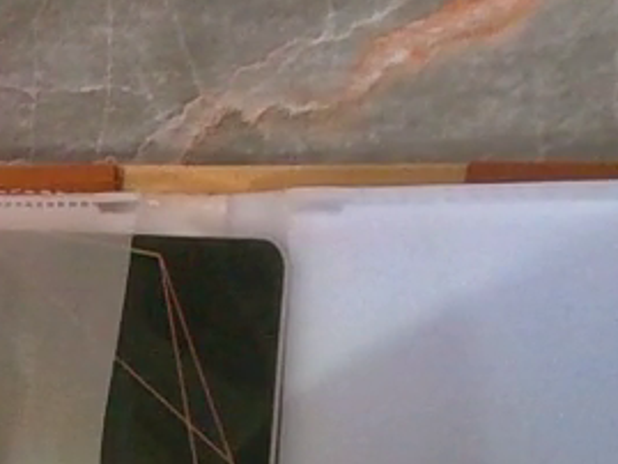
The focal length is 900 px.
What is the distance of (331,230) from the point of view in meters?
0.094

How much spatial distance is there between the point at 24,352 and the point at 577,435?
7.1cm

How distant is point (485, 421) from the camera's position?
83 mm

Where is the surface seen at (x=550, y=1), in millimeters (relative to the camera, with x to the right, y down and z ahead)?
(22, -21, 90)

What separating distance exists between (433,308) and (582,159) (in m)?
0.019

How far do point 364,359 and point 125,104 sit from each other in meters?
0.050

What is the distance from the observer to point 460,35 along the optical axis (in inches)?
3.72

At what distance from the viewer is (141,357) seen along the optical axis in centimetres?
10.3

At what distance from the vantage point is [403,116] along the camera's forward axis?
0.097 m

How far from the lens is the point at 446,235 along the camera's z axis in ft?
0.287

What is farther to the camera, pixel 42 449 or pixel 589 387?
pixel 42 449

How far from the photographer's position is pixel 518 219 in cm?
8.5

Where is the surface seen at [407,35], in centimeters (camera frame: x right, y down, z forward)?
(1.0, -2.0, 9.8)

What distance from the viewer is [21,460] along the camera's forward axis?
0.113 meters

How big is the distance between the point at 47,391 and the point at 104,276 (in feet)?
0.058

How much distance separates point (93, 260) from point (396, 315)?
0.041 m

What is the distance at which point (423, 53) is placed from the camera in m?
0.096

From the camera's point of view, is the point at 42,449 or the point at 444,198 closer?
the point at 444,198

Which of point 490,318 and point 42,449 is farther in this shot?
point 42,449

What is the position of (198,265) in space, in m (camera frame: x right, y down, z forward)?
(-0.012, 0.004, 0.101)

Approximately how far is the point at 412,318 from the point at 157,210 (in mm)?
35
